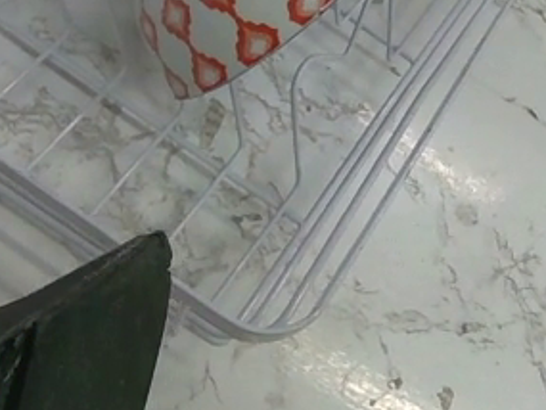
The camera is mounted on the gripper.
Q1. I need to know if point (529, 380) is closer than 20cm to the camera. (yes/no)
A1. No.

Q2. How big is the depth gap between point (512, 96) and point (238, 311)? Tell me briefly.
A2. My estimate is 7.7cm.

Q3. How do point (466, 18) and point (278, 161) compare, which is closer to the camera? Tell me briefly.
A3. Point (278, 161), by the look of it.

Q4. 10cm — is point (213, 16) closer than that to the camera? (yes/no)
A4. No.

